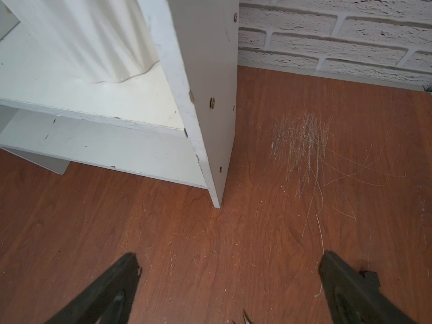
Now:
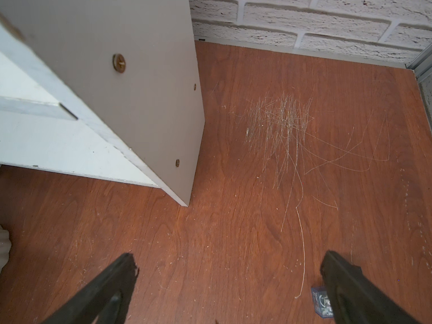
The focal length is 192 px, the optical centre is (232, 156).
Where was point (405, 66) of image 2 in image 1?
[423, 88]
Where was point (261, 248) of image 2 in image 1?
[284, 249]
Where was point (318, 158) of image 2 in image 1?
[337, 171]
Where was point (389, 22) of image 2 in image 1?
[406, 50]
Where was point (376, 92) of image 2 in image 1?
[394, 112]
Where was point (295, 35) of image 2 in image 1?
[317, 60]
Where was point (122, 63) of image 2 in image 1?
[213, 103]
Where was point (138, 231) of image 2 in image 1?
[177, 226]
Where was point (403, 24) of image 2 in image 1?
[420, 51]
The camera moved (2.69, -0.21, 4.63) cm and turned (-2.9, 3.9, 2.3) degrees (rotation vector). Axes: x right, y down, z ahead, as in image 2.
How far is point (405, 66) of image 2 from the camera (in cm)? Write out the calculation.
Same point in image 1: (423, 88)
Lens distortion: small, but non-square pixels can throw off triangulation
Depth by eye ≈ 45.1 cm
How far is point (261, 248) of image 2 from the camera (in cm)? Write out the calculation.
Same point in image 1: (284, 249)
Lens distortion: small, but non-square pixels can throw off triangulation
Depth by eye ≈ 28.2 cm
